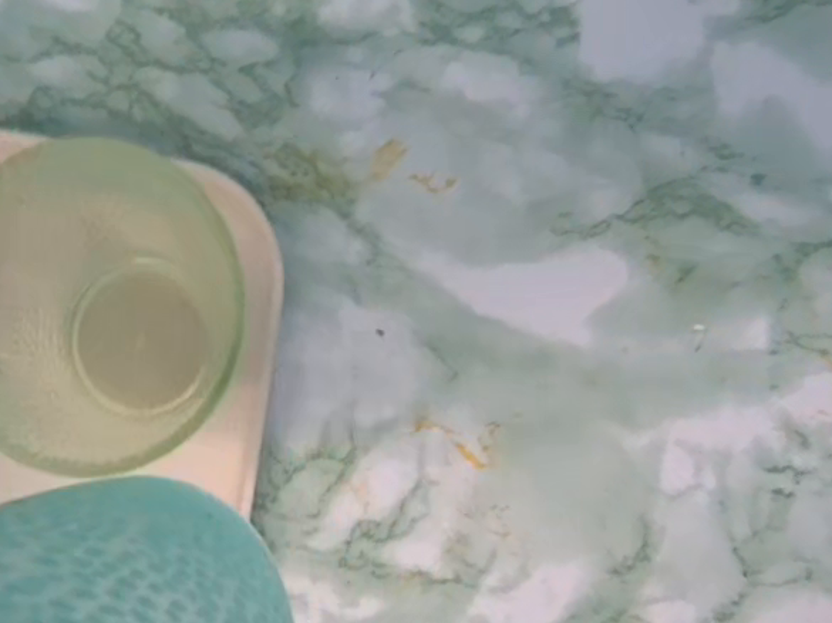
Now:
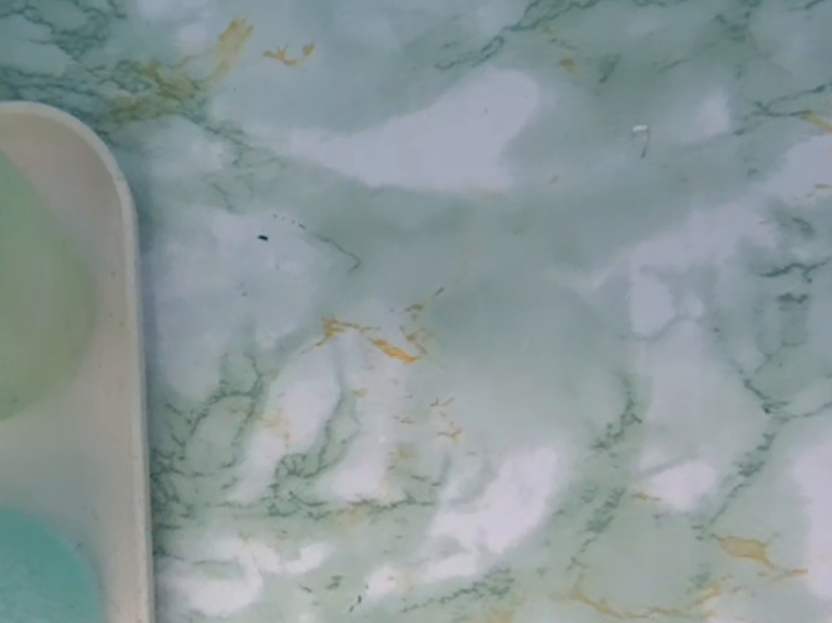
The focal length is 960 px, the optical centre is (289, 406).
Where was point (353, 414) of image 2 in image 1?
[425, 499]
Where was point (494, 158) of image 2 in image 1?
[581, 319]
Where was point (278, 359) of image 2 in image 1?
[372, 437]
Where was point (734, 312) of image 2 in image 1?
[737, 492]
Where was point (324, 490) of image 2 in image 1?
[389, 555]
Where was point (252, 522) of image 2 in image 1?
[323, 568]
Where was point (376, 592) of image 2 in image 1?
out of view
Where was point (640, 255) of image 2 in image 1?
[677, 429]
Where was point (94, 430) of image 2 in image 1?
[204, 460]
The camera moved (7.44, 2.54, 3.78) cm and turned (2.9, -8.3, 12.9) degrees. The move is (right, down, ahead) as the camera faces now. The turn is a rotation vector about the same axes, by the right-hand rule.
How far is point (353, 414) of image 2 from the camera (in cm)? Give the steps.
In image 1: (425, 499)
Lens distortion: small
Without the rotation = (425, 499) rotated by (-2.9, 8.3, -12.9) degrees = (595, 502)
Shift in x = 595 - 353 = 242 px
Pixels from centre = 595 - 289 = 306 px
Depth = (focal length * move right - pixels from centre * move ahead) / shift = (960 * 7.44 - 306 * 3.78) / 242 = (7142.4 - 1156.68) / 242 = 5985.72 / 242 = 24.7 cm
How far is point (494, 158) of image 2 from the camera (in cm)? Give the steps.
In image 1: (581, 319)
Lens distortion: small, but non-square pixels can throw off triangulation
Estimated depth ~ 24.8 cm
